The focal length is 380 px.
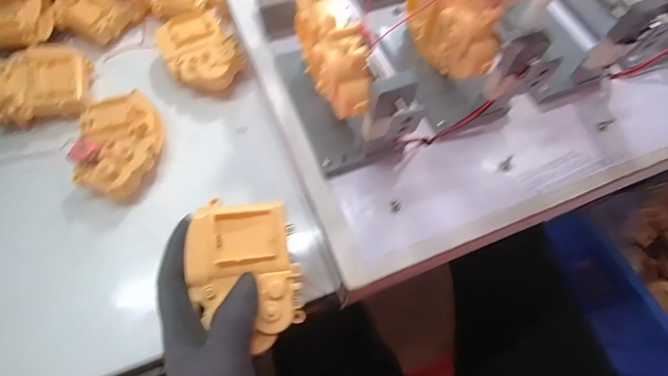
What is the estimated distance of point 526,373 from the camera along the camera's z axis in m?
0.537

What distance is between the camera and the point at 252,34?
341mm

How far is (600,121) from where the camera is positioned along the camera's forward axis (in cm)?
32.1

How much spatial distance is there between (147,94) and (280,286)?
10.68 inches

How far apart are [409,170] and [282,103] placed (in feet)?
0.386

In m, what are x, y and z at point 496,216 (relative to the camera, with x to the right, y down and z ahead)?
(0.125, 0.022, 0.288)

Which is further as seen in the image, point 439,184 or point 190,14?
point 190,14

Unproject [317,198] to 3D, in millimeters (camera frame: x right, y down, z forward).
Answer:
(-12, 8, 277)

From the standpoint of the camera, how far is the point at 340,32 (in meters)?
0.237

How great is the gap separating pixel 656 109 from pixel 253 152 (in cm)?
36.8

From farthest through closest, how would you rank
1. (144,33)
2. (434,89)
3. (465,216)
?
(144,33) → (434,89) → (465,216)

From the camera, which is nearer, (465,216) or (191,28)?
(465,216)

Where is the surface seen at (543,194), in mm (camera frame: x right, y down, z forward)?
(162, 5, 291)

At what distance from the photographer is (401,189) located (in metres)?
0.285

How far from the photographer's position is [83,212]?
0.336 meters

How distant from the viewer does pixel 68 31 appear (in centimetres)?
40.8

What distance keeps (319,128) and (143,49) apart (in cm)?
25.8

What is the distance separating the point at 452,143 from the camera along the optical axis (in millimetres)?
303

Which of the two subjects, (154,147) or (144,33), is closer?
(154,147)

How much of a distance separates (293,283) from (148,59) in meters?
0.314

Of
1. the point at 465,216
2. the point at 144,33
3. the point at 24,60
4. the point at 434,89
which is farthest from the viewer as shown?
the point at 144,33

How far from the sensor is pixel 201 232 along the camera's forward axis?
251 mm

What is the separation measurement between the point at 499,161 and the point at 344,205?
0.427 feet
